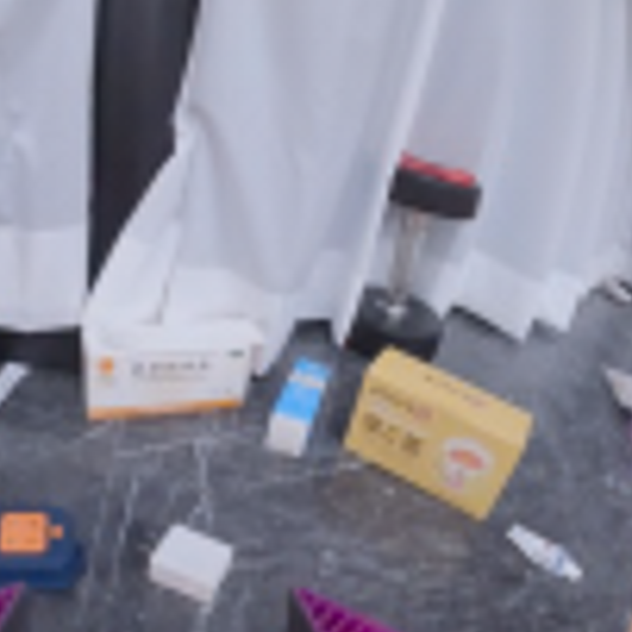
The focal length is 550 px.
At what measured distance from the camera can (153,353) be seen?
0.51 meters

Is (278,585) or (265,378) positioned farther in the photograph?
(265,378)

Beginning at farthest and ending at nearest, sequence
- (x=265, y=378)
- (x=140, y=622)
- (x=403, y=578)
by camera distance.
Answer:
(x=265, y=378)
(x=403, y=578)
(x=140, y=622)

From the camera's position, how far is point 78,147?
0.45 metres

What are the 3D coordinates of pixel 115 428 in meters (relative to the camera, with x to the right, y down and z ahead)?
(-0.197, 0.111, 0.511)

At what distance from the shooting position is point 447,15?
0.66m

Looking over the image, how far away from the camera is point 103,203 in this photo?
50.6 centimetres

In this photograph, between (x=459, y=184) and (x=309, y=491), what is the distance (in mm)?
414

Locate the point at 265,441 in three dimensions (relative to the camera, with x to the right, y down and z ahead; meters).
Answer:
(-0.049, 0.127, 0.550)

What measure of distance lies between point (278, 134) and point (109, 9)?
20.0 centimetres

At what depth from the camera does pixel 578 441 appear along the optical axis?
27.77 inches

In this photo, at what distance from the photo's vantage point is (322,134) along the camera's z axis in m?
0.51

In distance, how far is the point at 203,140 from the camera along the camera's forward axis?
1.667ft

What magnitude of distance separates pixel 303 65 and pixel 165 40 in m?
0.13

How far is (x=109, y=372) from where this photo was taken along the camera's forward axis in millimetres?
498

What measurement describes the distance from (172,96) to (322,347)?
1.301 feet

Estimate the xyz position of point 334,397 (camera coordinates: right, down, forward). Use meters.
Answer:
(0.024, 0.095, 0.653)

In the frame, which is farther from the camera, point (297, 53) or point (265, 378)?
point (265, 378)

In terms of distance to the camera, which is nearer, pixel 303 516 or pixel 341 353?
pixel 303 516

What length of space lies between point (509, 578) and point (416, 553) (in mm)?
102

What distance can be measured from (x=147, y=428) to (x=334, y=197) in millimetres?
309

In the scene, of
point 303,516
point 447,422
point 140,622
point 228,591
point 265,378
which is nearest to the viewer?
point 140,622

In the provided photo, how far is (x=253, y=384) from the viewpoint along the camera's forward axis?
2.094ft
